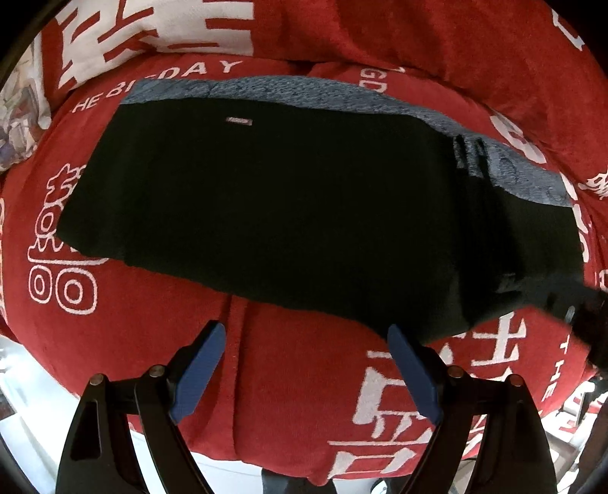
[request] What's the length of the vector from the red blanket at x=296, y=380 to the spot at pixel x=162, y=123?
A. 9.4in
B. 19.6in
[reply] A
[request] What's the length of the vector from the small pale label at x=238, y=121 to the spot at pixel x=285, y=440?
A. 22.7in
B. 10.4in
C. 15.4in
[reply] B
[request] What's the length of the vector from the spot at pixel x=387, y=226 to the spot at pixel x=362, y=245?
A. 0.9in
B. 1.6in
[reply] A
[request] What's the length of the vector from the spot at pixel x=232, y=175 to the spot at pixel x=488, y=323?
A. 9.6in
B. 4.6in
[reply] A
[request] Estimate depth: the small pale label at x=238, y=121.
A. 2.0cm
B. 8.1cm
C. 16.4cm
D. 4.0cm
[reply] C
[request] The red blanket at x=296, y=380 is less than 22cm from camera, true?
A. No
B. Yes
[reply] B
